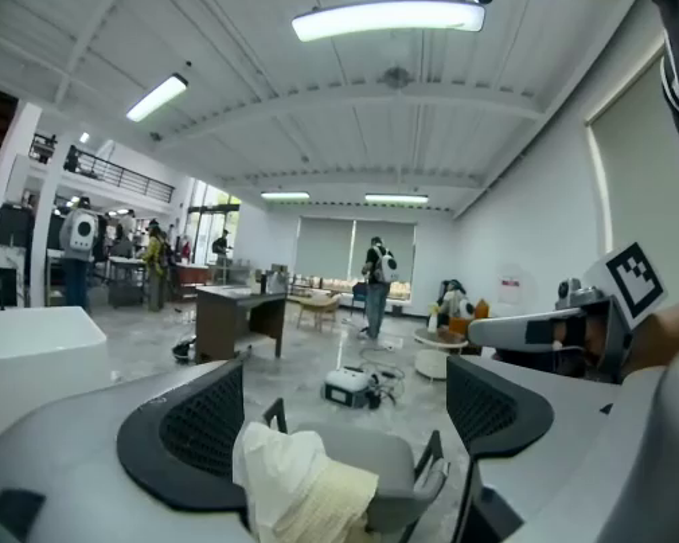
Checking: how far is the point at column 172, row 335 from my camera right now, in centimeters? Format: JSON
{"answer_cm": 202.0}
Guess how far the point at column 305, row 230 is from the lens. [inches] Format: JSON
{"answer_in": 205.5}
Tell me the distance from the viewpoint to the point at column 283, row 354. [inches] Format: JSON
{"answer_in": 88.1}
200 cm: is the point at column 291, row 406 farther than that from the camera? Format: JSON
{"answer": false}
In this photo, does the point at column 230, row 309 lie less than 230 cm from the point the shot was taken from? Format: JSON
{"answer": true}
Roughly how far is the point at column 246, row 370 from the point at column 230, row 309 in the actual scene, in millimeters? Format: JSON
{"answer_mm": 719}
